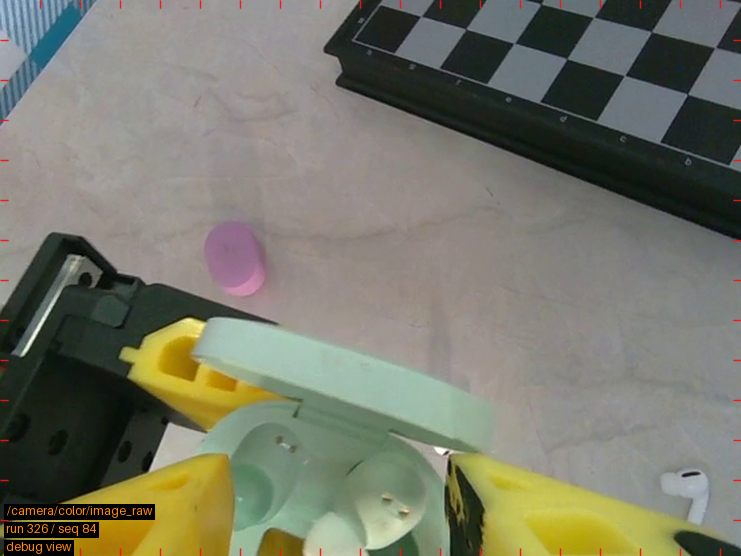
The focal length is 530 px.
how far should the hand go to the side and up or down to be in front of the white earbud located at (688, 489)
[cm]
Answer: The gripper is lined up with the white earbud located at (688, 489) once it moves 19.3 centimeters right and 15.4 centimeters down.
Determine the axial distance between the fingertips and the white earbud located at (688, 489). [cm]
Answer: The axial distance from the jaws to the white earbud located at (688, 489) is 13.9 centimeters.
